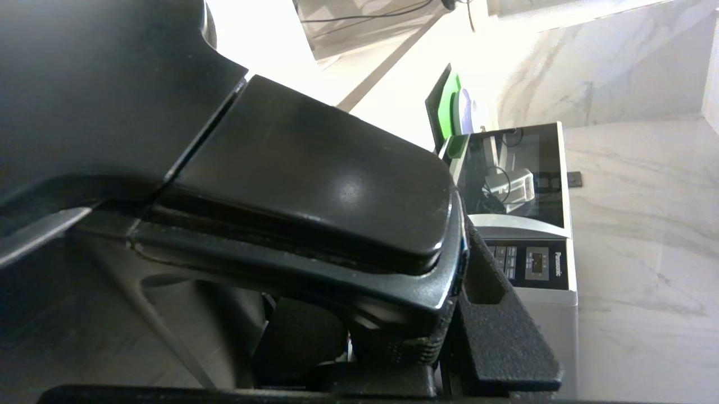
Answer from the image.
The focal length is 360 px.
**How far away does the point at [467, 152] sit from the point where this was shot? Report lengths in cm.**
Its depth is about 82.7 cm.

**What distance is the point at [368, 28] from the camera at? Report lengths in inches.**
Looks like 56.3 in.

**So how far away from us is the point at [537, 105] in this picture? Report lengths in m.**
1.425 m.

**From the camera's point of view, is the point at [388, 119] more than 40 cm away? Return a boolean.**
true

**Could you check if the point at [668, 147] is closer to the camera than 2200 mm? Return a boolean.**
true

